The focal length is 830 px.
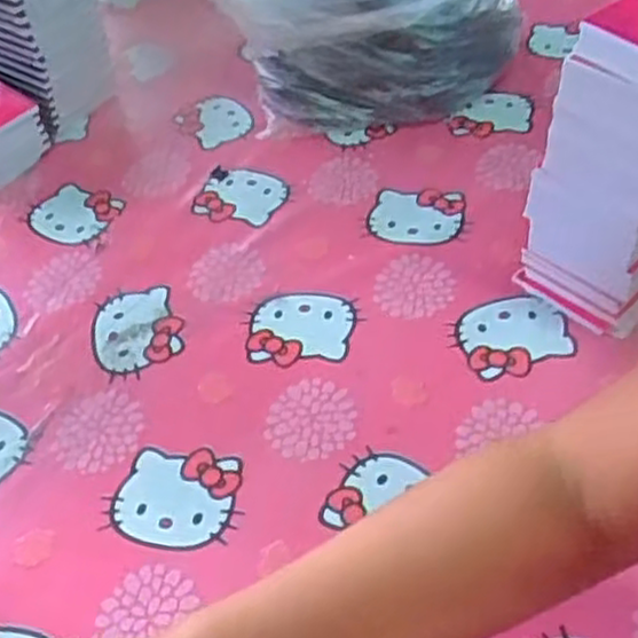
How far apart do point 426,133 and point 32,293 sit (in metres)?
0.395

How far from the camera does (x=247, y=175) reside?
2.506 ft

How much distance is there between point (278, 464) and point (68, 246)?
0.959 feet

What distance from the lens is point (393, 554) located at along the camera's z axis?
0.384m

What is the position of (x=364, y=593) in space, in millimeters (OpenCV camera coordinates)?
(20, 121, 380)

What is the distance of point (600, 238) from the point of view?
0.573m

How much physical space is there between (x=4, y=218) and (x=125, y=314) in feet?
0.580

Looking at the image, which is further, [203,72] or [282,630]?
[203,72]

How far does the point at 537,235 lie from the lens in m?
0.615

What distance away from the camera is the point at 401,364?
0.620 metres

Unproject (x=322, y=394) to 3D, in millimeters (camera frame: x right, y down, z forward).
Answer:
(2, 54, 609)

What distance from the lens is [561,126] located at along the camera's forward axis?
53.9 centimetres

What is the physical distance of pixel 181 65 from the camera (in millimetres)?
920

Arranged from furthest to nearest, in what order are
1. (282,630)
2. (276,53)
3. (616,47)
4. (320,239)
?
(276,53) → (320,239) → (616,47) → (282,630)

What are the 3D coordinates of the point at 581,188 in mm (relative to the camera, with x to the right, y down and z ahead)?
(171, -86, 554)

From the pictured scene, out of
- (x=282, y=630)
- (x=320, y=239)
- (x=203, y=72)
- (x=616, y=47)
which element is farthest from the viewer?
(x=203, y=72)

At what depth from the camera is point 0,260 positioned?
2.343 feet

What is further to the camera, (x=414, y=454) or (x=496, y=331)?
(x=496, y=331)

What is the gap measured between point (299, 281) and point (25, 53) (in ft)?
1.185

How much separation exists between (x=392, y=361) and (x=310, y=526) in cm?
14.1

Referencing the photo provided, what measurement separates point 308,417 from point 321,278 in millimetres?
133

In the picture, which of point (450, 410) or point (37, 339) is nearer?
point (450, 410)

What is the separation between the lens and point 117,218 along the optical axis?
0.742m
